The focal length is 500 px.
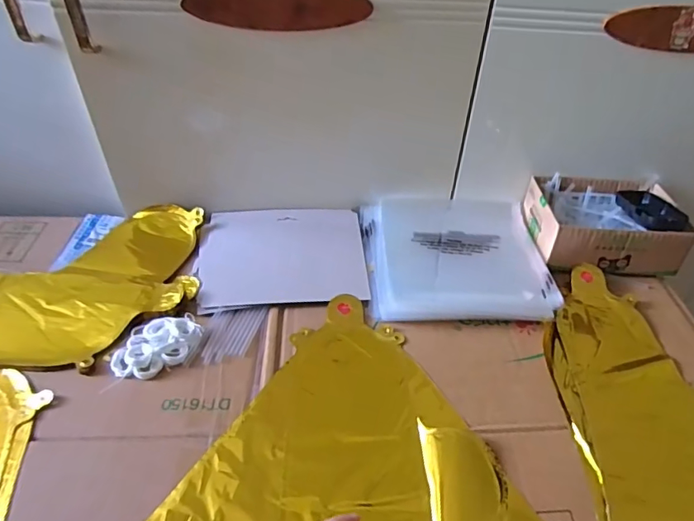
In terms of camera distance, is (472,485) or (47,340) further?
(47,340)

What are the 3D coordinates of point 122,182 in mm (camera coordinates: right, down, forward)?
(-298, -104, 690)

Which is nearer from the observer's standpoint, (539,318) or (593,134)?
(539,318)

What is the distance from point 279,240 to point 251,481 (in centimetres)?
31.8

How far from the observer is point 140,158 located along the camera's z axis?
0.692m

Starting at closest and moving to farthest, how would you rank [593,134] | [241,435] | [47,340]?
[241,435]
[47,340]
[593,134]

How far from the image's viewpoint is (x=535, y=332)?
22.28 inches

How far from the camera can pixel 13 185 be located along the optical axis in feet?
4.209

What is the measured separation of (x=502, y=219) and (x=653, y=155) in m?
0.249

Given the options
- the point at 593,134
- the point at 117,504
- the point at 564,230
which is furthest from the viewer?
the point at 593,134

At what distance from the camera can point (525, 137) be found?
0.711 metres

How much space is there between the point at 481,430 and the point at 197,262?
39.2cm

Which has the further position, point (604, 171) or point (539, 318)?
point (604, 171)

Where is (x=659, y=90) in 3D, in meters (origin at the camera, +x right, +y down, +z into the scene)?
(0.428, -0.232, 0.663)

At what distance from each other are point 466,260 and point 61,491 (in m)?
0.480

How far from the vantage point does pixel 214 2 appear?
1.713ft

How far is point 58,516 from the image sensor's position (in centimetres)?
41.8

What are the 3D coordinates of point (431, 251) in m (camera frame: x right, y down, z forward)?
(0.111, -0.011, 0.647)

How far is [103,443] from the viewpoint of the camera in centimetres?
46.4

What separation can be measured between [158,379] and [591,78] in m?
0.650

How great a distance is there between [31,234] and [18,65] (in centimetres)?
83.3

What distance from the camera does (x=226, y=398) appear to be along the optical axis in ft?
1.653

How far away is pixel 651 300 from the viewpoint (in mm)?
607
